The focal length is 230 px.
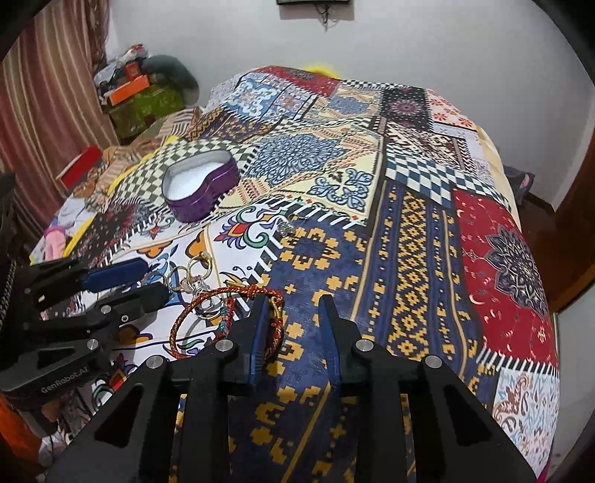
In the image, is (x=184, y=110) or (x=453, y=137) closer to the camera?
(x=453, y=137)

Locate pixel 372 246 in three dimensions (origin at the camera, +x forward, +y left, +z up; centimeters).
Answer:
(16.5, -6.2, -0.1)

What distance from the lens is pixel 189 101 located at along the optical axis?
1431 mm

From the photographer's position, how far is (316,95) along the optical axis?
537 millimetres

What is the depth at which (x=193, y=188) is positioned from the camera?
0.791ft

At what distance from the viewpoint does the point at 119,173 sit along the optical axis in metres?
0.655

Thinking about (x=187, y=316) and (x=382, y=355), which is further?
(x=187, y=316)

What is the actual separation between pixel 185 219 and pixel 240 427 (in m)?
0.221

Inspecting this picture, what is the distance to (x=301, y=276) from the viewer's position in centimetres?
14.3

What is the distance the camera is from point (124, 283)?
0.137 metres

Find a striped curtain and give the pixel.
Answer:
[41, 111]

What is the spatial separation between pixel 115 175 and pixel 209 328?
0.857m

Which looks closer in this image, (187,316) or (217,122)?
(187,316)

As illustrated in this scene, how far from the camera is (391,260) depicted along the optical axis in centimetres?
15.5

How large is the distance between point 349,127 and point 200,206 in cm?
24.7

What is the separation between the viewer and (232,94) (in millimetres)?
461

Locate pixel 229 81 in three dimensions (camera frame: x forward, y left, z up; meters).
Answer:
(0.514, 0.171, 0.464)

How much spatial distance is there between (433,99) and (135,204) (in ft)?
2.482
